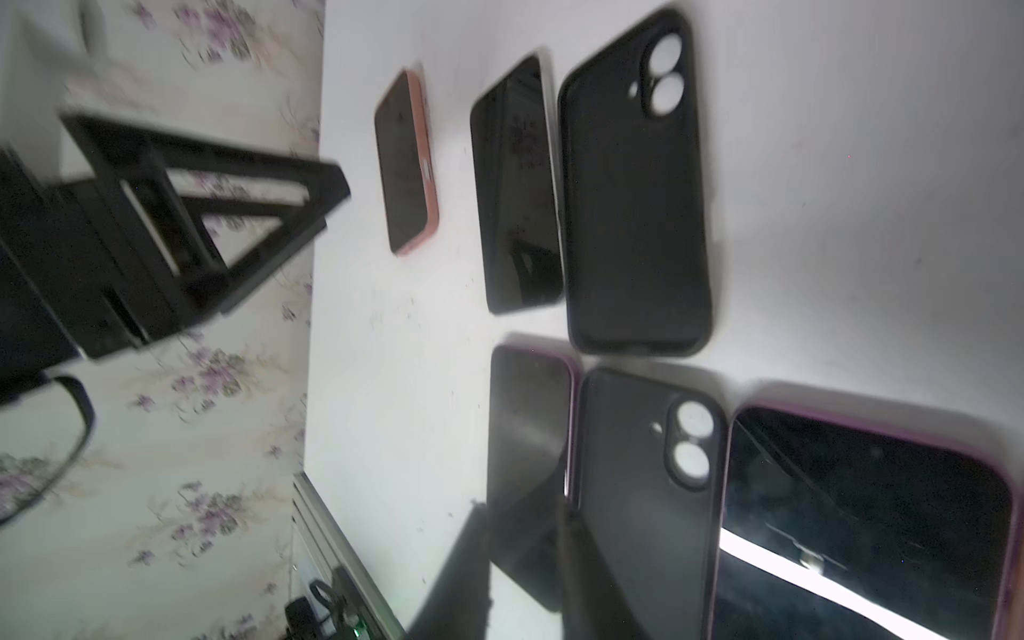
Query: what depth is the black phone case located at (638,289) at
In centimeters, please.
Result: Close to 18.1 centimeters.
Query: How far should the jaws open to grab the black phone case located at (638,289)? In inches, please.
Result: My estimate is 2.9 inches.
